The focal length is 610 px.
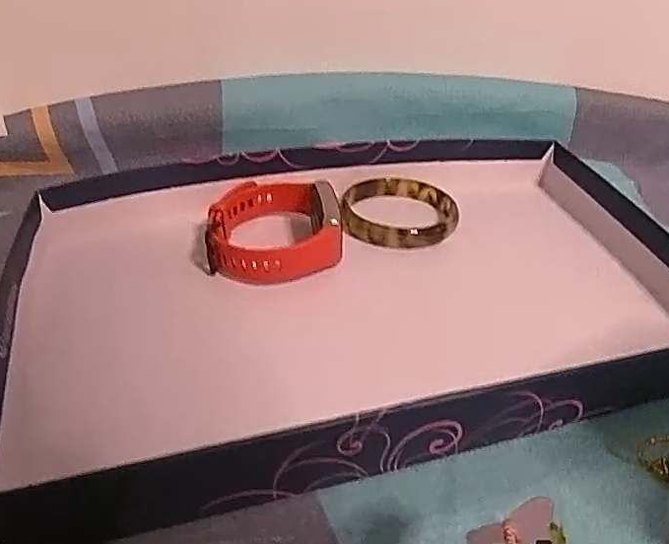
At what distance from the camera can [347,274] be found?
27.2cm

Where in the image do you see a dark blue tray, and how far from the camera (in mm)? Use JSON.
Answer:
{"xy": [352, 451], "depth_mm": 172}

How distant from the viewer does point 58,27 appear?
1.089ft

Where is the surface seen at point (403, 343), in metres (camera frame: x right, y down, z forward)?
(0.027, 0.028, 0.236)

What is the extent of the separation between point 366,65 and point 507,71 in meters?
0.107

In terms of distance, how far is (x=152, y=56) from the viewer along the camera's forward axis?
14.24 inches

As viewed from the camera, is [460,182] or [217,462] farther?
[460,182]

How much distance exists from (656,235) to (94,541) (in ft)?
0.917

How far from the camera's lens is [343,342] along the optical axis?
234mm

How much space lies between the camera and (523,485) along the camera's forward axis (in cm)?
17.9

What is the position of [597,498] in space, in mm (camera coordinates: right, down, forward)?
(85, 73, 174)

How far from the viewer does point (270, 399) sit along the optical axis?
0.688ft

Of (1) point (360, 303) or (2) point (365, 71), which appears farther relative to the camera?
(2) point (365, 71)

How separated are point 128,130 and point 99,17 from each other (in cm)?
7.8

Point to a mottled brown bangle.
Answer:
(400, 213)

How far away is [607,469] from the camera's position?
184 mm

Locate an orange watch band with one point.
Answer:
(272, 233)

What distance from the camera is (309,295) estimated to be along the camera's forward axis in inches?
10.19

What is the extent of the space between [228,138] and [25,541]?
0.279 meters

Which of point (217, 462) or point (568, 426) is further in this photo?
point (568, 426)
